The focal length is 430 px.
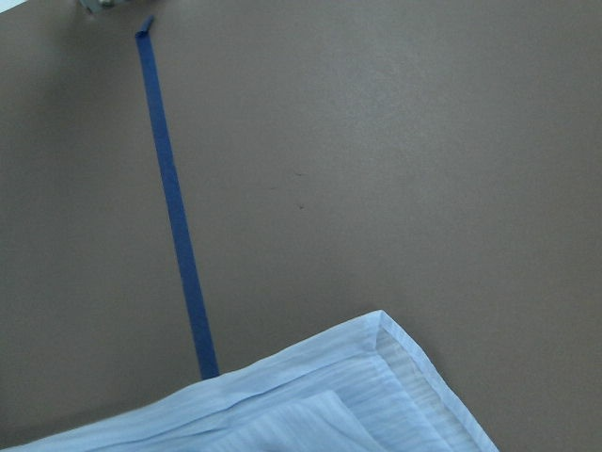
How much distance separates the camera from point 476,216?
0.25 metres

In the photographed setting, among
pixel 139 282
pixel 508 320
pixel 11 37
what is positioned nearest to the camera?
pixel 508 320

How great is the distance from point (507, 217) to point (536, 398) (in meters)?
0.10

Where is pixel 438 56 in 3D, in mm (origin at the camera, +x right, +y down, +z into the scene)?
(90, -111, 287)

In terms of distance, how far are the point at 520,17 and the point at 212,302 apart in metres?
0.27

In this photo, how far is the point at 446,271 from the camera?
245 mm

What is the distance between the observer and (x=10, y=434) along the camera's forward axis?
0.24m

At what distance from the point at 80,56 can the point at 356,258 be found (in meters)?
0.24

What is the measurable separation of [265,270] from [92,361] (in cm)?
11.0

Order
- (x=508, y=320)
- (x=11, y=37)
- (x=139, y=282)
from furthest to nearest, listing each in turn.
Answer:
1. (x=11, y=37)
2. (x=139, y=282)
3. (x=508, y=320)

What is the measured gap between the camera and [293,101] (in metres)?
0.29

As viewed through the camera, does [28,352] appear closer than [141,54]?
Yes

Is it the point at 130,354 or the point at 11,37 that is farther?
the point at 11,37

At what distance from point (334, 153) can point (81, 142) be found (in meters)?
0.17

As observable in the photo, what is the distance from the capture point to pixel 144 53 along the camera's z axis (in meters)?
0.31

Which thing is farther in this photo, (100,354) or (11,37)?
(11,37)

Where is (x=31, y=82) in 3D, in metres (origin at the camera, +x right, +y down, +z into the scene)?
(-0.193, -0.102, 0.310)

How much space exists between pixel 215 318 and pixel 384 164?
0.447 ft

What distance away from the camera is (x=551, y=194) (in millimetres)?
253

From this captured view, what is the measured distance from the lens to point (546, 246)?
0.801 feet

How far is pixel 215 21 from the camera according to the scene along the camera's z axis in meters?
0.31

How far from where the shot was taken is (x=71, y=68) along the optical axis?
0.31 m

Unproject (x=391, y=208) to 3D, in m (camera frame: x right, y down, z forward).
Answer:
(0.053, -0.010, 0.259)
